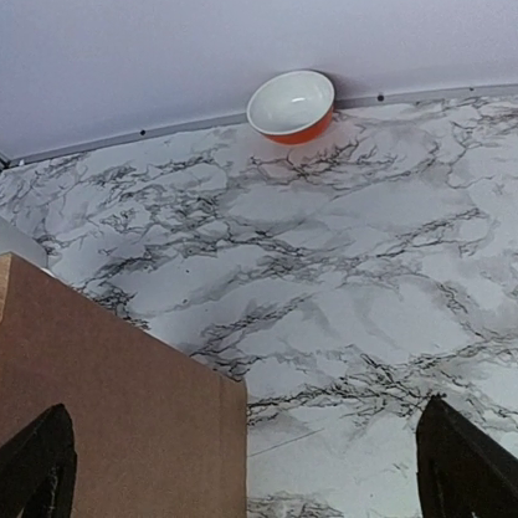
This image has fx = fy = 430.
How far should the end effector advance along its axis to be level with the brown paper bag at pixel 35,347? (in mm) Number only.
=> 68
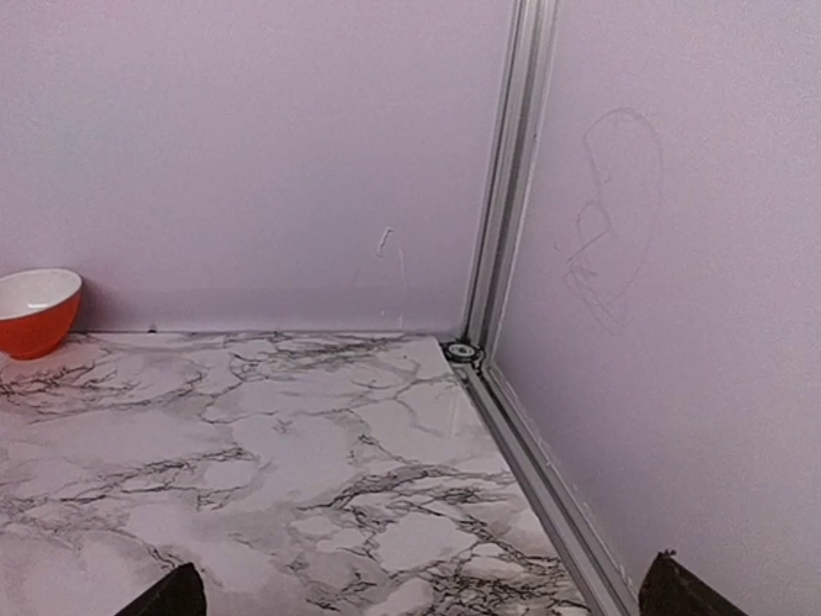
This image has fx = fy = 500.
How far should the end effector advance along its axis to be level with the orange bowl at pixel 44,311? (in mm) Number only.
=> 251
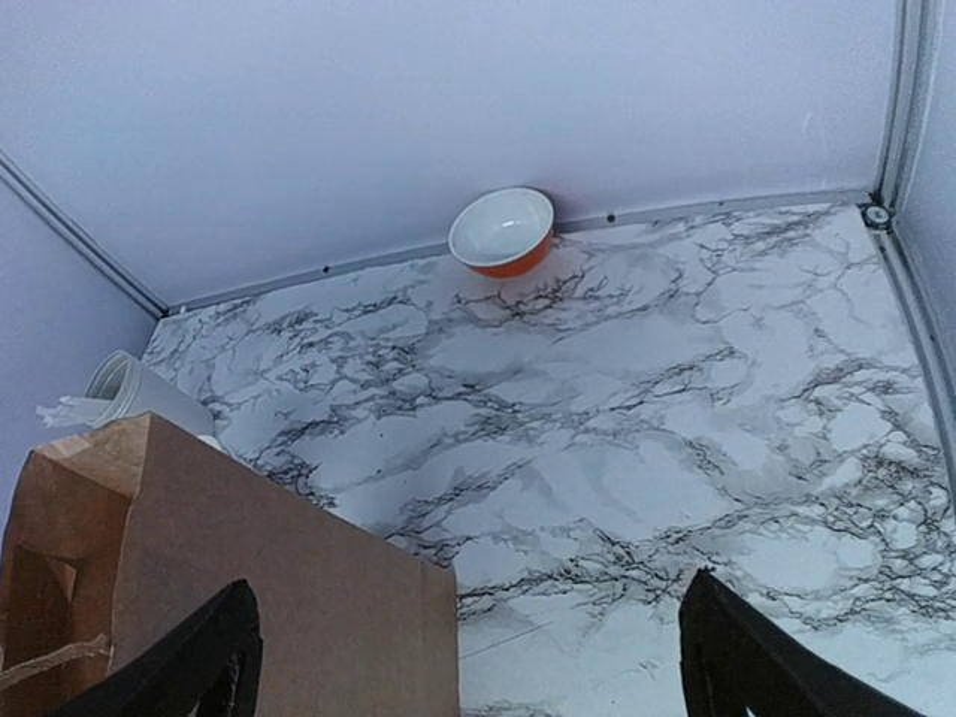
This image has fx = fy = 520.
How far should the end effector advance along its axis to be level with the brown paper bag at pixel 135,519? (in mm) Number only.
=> 45
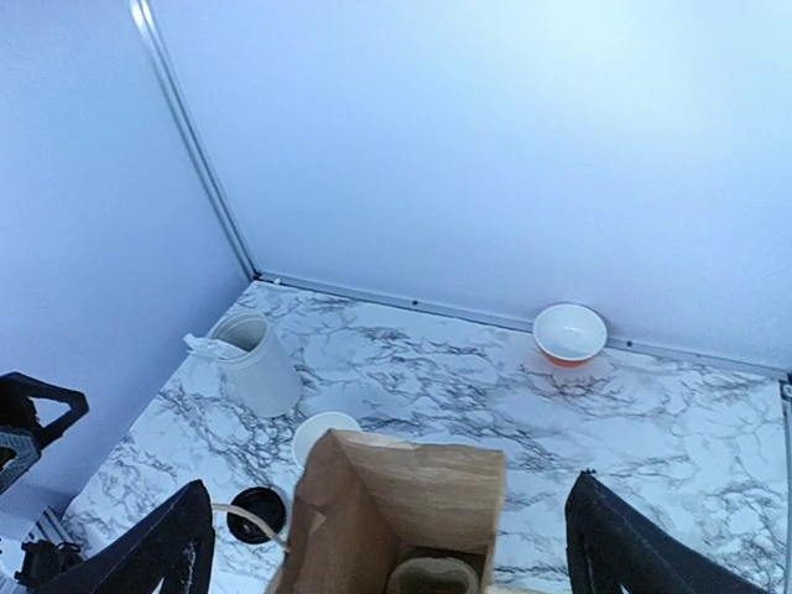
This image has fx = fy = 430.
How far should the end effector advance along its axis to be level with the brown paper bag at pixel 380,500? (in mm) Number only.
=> 185
